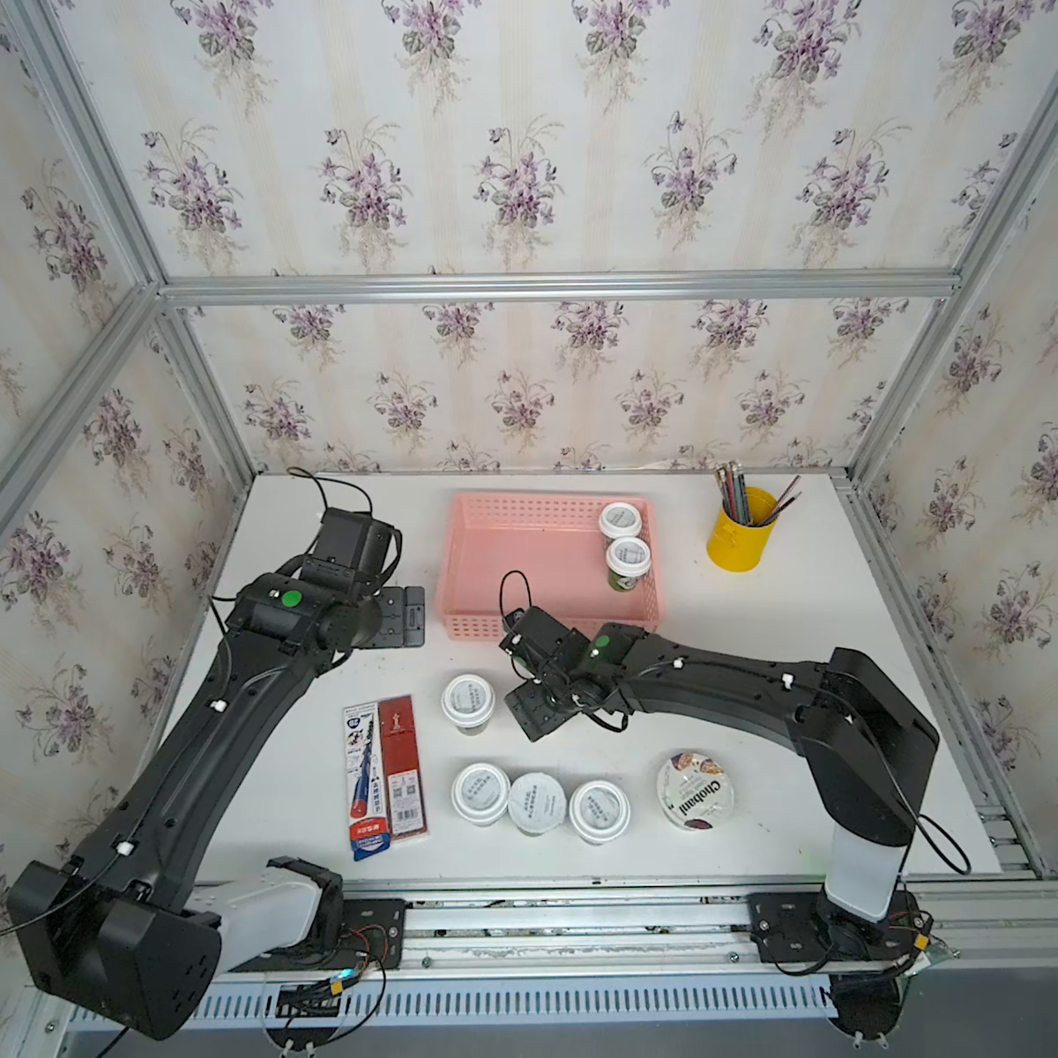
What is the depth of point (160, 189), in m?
0.868
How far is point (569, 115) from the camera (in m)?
0.827
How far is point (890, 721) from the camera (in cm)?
49.1
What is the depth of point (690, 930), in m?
0.764
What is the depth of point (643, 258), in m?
0.968
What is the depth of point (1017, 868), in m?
0.819
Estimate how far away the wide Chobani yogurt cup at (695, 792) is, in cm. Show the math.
Edge pixels: (695, 751), (695, 832)
Real size ≈ 9.5 cm
Apparent size = 832 - 751 = 81 px
Focal length ≈ 640 px
Distance from the camera = focal length * real size / apparent size = 640 * 9.5 / 81 = 75.1 cm
